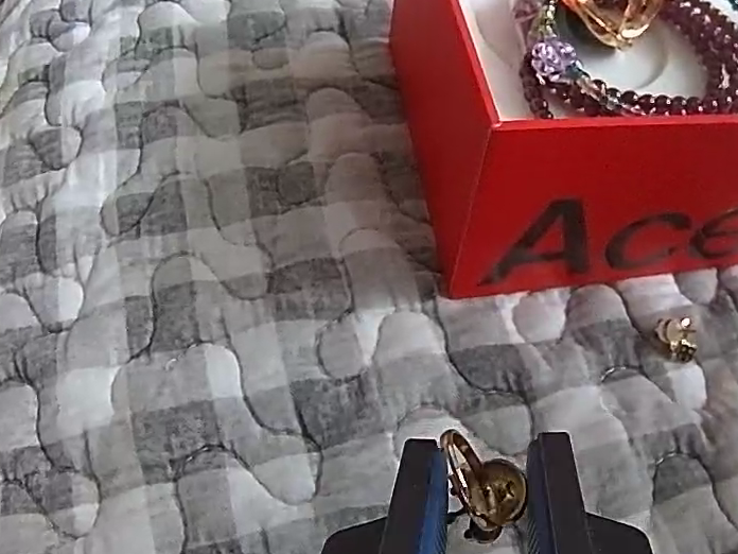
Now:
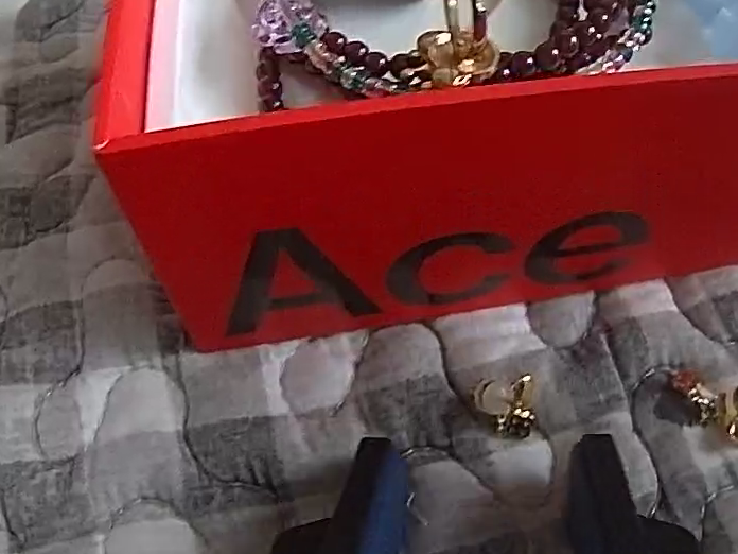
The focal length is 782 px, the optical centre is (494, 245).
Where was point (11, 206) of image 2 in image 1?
[261, 182]
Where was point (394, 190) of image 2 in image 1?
[648, 177]
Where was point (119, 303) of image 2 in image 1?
[378, 260]
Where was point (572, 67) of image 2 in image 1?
out of view
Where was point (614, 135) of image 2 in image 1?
out of view
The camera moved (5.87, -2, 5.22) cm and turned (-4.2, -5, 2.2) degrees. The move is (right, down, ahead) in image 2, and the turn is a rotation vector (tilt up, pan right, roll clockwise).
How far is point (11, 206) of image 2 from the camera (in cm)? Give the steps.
Match in image 1: (261, 182)
Lens distortion: too large to triangulate
Depth by eye ≈ 14.2 cm
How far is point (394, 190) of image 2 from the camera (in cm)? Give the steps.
Match in image 1: (648, 177)
Lens distortion: small
With the camera's turn undone = (648, 177) rotated by (4.2, 5, -2.2) degrees = (718, 109)
Parallax in x = 718 − 394 = 324 px
Pixels from centre = 718 − 494 = 224 px
Depth = (focal length × move right − pixels from centre × move ahead) ÷ parallax = (782 × 5.87 − 224 × 5.22) ÷ 324 = (4590.34 − 1169.28) ÷ 324 = 3421.06 ÷ 324 = 10.6 cm
